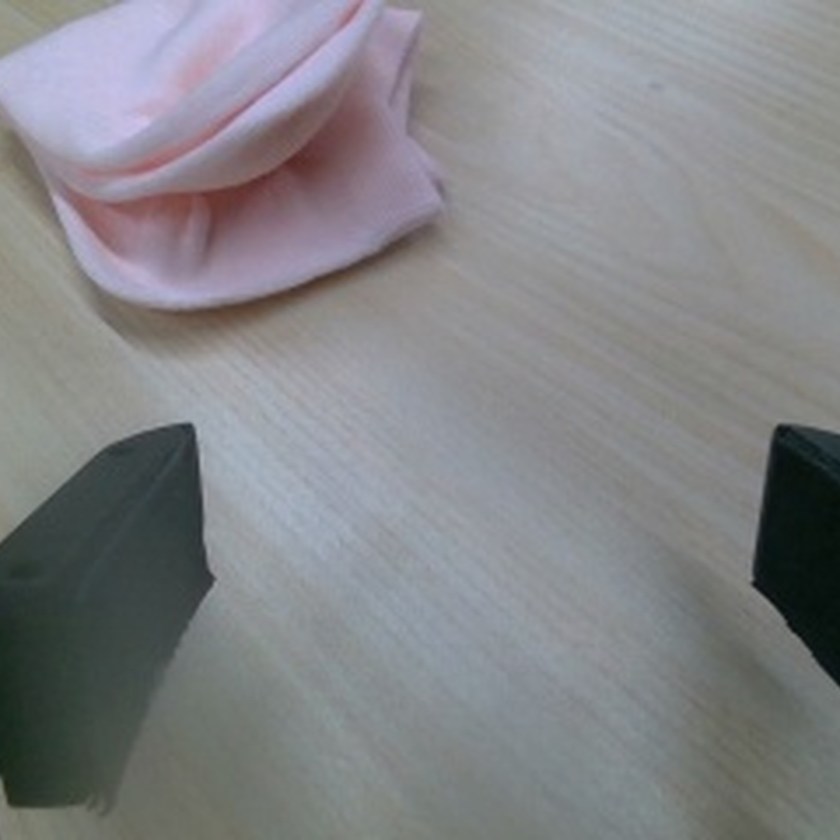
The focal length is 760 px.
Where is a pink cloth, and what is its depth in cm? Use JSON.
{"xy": [201, 113], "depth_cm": 13.8}
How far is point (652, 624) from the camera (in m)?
0.114
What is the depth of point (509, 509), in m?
0.125
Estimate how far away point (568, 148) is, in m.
0.175
